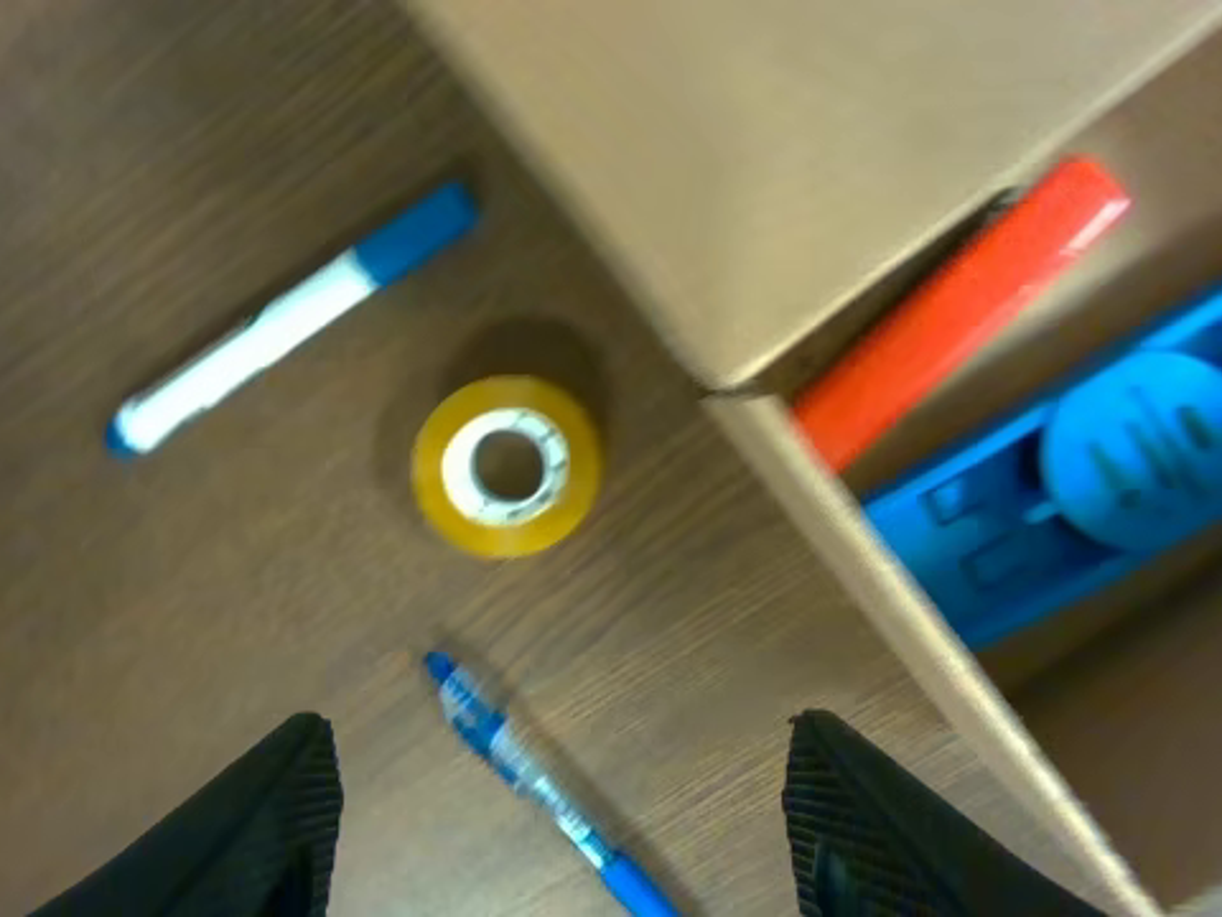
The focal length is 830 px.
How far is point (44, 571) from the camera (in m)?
0.287
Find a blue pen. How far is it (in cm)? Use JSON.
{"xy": [477, 717], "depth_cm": 26.6}
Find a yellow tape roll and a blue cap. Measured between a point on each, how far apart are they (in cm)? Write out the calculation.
Yellow tape roll: at (505, 449), depth ≈ 26.4 cm
Blue cap: at (444, 215), depth ≈ 25.1 cm
Gap across the image ≈ 7.3 cm
Depth gap = 26.4 - 25.1 = 1.3 cm
Total distance = √(gap across the image² + depth gap²) = √(7.3² + 1.3²) = 7.4 cm
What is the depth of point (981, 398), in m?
0.253
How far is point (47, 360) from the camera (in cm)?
28.1
